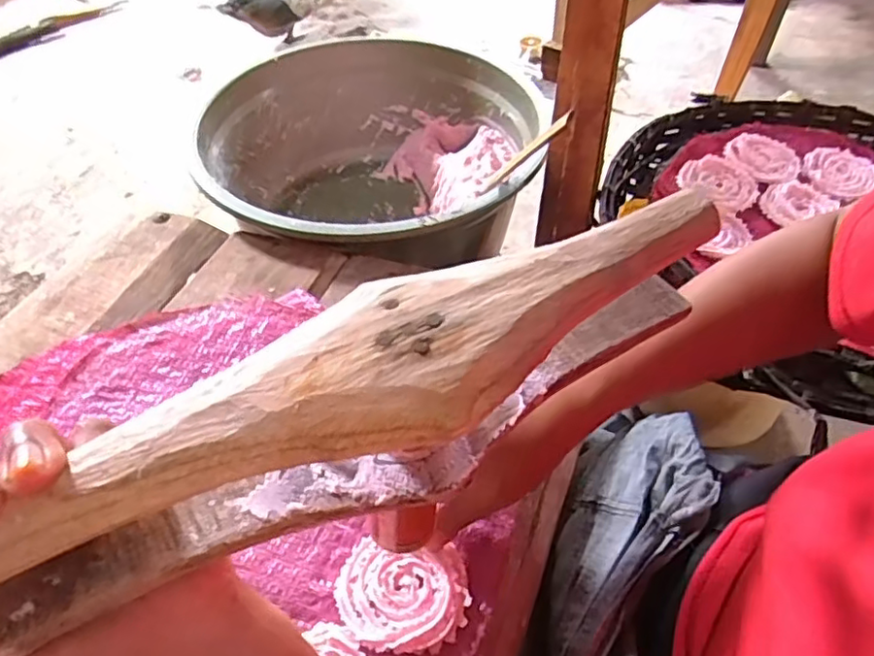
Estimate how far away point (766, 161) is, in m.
0.663
